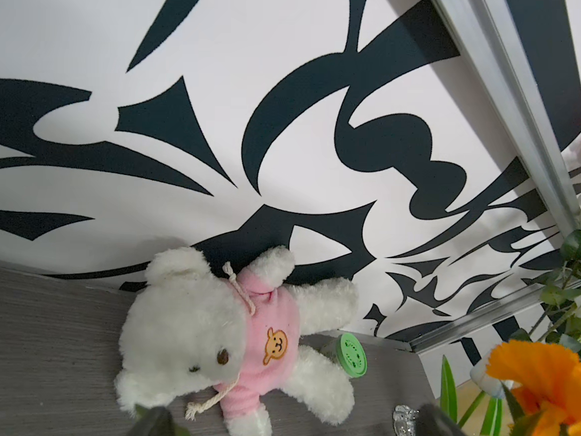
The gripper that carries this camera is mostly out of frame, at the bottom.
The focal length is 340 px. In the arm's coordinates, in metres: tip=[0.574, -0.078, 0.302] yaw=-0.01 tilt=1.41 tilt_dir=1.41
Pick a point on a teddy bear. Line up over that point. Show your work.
Teddy bear: pixel (214, 341)
Where the gripper would land: below the picture
Offset right in the picture ≈ 0.067 m
Offset up in the picture ≈ 0.141 m
Picture right, in the arm's axes = (cos(yaw), sin(yaw)) = (cos(-0.01), sin(-0.01)) = (1.000, -0.010)
Picture up, in the arm's axes = (-sin(yaw), cos(yaw)) = (0.010, 1.000)
Move = offset right × picture right + offset up × picture up = 0.067 × (1.000, -0.010) + 0.141 × (0.010, 1.000) = (0.068, 0.140) m
Goal = tip + move = (0.574, -0.078) + (0.068, 0.140) = (0.642, 0.062) m
Distance to move = √(0.068² + 0.140²) = 0.156 m
Lined up before moving (within 0.02 m)? 0.156 ≥ 0.02, so no
